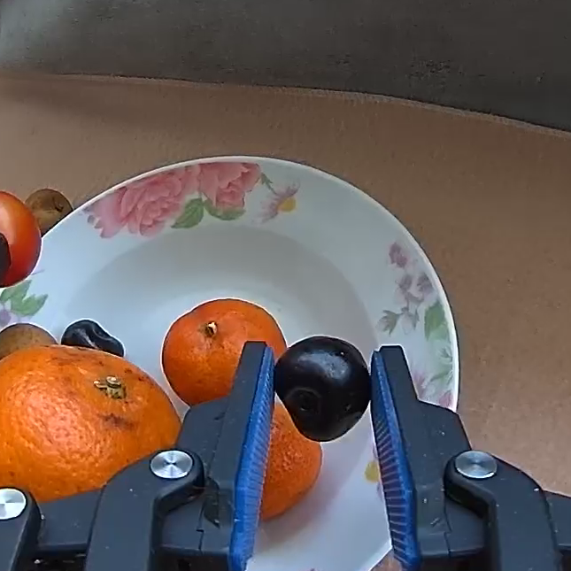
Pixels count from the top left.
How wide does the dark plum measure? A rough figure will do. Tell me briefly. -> 2 cm wide.
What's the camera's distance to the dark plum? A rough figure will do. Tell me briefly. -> 11 cm.
